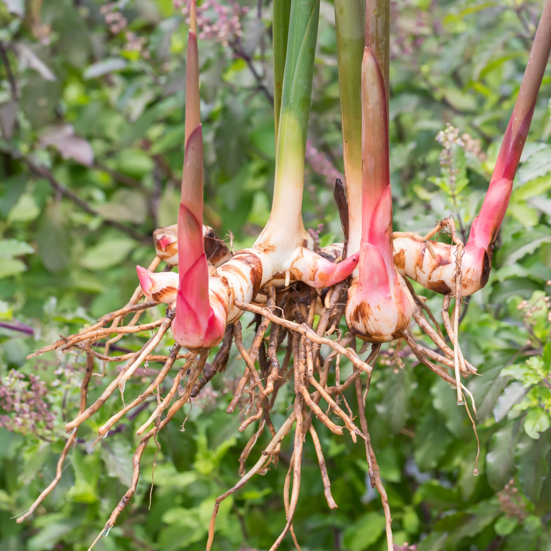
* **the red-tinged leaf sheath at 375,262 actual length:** 13.3 cm.
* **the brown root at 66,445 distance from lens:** 42.3 cm.
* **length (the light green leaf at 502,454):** 4.4 cm.
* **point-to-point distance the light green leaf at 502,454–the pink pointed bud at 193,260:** 26.7 cm.
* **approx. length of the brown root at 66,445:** 9.2 cm.
